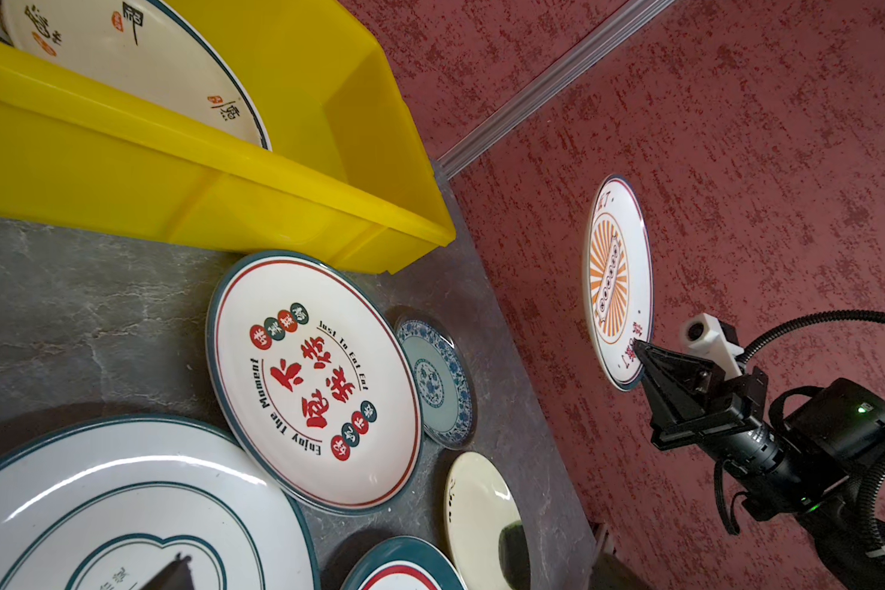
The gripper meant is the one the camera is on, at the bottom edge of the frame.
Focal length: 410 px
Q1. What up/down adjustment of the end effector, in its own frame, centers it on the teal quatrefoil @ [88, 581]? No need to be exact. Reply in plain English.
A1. Move the gripper 72 millimetres down.

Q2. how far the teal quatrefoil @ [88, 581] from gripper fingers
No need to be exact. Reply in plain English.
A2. About 156 millimetres from the teal quatrefoil @ [88, 581].

